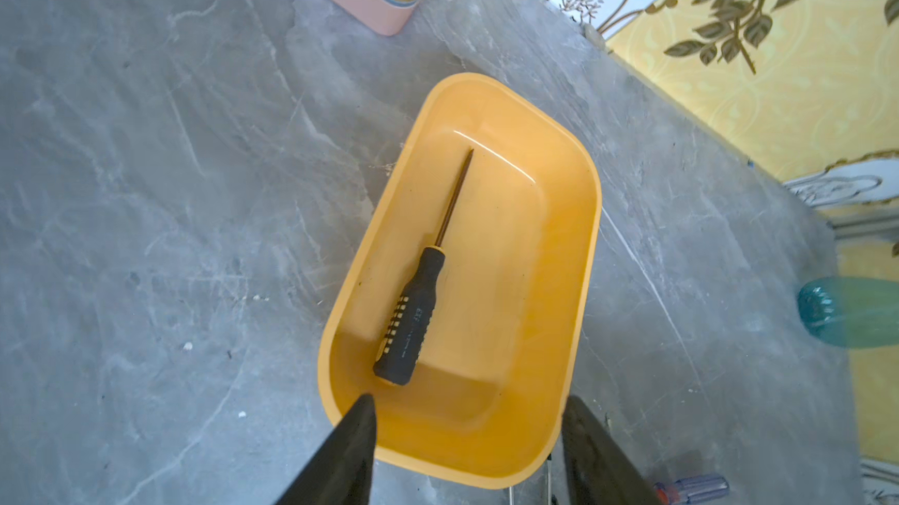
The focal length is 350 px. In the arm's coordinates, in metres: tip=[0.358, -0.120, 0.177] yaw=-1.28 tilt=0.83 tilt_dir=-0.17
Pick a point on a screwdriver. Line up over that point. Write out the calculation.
Screwdriver: pixel (400, 343)
Spot straight below the gripper: (359, 355)
Gap right in the image ~ 0.023 m
Gap up in the image ~ 0.009 m
Image right, in the arm's axes = (cos(yaw), sin(yaw)) = (cos(-1.28), sin(-1.28)) = (0.287, -0.958)
Image up, in the arm's axes = (-sin(yaw), cos(yaw)) = (0.958, 0.287)
Move = gap right * image right + gap up * image up = 0.023 * (0.287, -0.958) + 0.009 * (0.958, 0.287) = (0.015, -0.019) m
New position = tip + move = (0.358, -0.120) + (0.015, -0.019) = (0.373, -0.139) m
Distance to move = sqrt(0.015**2 + (-0.019)**2) = 0.024 m
Already lined up (within 0.02 m)? 0.024 >= 0.02, so no
